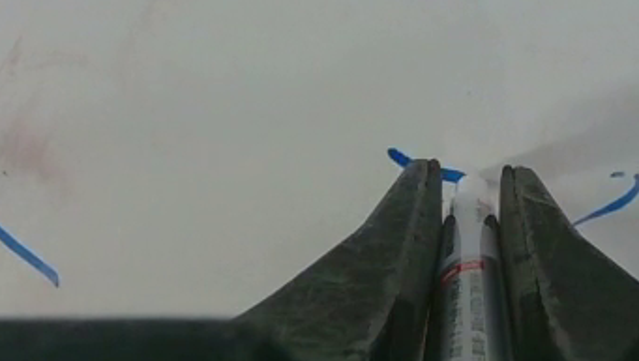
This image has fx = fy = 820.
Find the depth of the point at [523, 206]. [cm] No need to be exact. 11 cm
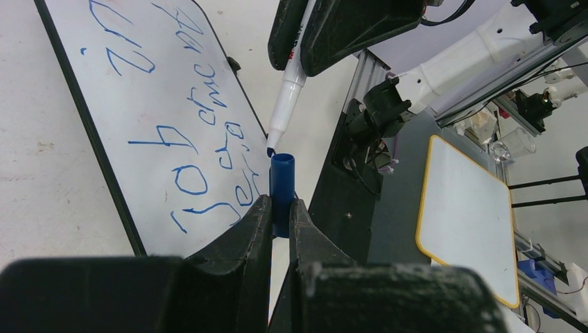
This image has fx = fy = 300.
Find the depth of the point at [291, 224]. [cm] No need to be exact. 11 cm
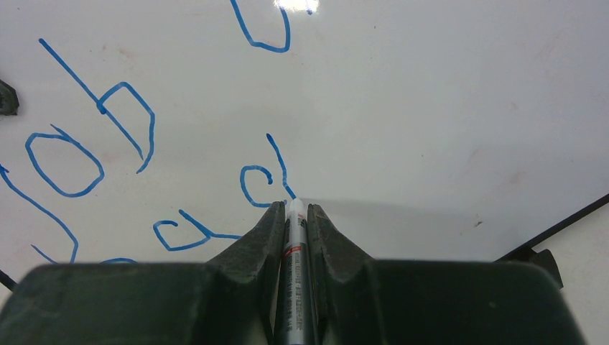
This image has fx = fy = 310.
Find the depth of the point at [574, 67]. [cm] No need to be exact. 17 cm
